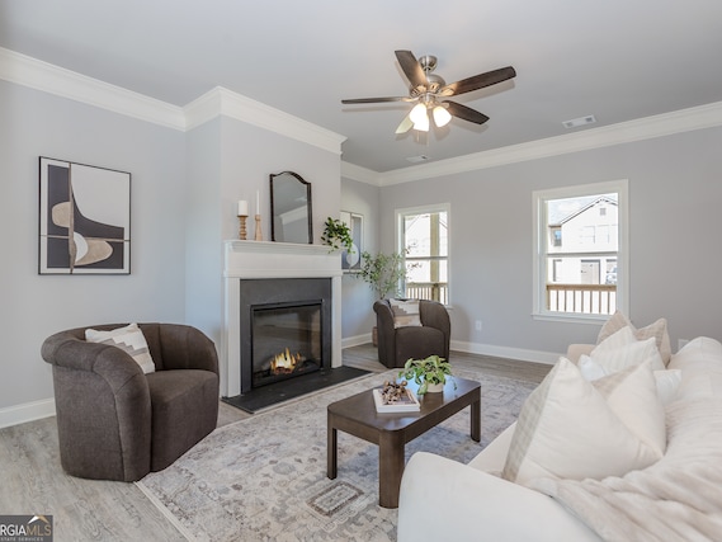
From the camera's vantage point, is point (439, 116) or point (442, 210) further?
point (442, 210)

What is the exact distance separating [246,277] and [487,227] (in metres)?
3.19

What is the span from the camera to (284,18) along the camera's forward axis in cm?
252

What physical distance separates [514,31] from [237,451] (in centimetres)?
327

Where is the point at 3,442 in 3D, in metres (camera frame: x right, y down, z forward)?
(-2.36, 1.14, 2.75)

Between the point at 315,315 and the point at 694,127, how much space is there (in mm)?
4313

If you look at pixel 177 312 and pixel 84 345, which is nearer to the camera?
pixel 84 345

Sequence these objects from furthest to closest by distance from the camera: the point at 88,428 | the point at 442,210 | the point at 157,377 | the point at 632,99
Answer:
the point at 442,210
the point at 632,99
the point at 157,377
the point at 88,428

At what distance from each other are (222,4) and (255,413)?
2.83 meters

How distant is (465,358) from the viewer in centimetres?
503

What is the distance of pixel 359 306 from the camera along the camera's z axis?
5.99 m

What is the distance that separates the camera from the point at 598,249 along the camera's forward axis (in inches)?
175

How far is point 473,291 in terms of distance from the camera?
536 centimetres

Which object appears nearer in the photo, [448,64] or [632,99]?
[448,64]

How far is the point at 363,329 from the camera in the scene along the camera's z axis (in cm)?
607

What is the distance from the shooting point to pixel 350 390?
378 centimetres

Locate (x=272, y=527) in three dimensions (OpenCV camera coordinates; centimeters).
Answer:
(-40, 116, 182)

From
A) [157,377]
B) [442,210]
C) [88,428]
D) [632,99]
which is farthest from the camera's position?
[442,210]

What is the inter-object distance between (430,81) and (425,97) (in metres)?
0.11

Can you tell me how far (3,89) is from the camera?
3.03m

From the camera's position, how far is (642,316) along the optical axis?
413 centimetres

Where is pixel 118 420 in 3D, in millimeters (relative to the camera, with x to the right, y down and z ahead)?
(-1282, 795, 2174)

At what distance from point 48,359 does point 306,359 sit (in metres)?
2.41
